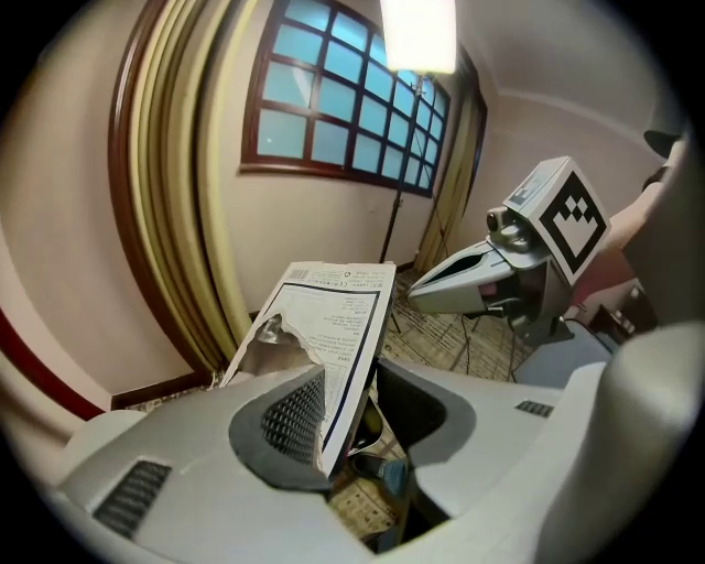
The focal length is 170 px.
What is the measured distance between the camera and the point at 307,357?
0.104m

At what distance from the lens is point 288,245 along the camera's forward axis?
918 millimetres

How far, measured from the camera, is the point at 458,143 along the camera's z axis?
4.406 ft

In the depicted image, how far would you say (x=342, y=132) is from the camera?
764 millimetres

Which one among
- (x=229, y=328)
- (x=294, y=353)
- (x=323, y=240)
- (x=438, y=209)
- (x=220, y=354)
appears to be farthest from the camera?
(x=438, y=209)

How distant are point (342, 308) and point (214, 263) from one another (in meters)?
0.564

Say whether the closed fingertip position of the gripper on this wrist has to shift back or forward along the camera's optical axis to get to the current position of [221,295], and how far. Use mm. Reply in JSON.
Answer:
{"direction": "forward", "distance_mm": 421}

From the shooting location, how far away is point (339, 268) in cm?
13.8

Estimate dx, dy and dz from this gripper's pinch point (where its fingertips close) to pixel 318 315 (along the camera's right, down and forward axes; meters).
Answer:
(-0.029, -0.027, 0.008)

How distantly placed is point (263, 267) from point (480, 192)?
2.472 m

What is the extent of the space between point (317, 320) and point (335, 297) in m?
0.021

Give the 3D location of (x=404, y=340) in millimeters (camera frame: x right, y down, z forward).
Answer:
(408, 440, 1113)

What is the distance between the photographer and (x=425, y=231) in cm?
192.7

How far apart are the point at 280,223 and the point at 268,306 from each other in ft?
2.671

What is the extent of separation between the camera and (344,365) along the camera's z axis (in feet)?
0.318

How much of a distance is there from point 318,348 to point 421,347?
3.896 ft

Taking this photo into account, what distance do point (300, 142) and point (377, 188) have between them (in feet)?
2.057

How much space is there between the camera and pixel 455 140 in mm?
1357

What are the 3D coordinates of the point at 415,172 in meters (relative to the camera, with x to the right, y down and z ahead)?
(0.628, -0.989, 1.314)

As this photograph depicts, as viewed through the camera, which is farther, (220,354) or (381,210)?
(381,210)

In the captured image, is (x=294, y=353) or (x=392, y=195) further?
(x=392, y=195)

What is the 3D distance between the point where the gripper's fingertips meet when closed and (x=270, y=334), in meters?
0.069

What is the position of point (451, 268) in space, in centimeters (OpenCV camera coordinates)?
(11.7, -1.3, 17.0)

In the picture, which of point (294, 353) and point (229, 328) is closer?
point (294, 353)

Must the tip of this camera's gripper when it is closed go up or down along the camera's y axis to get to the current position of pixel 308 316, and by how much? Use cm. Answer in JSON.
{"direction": "up", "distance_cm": 2.6}

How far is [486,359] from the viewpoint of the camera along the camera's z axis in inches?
38.66

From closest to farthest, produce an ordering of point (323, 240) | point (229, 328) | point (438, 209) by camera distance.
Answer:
point (229, 328) < point (323, 240) < point (438, 209)
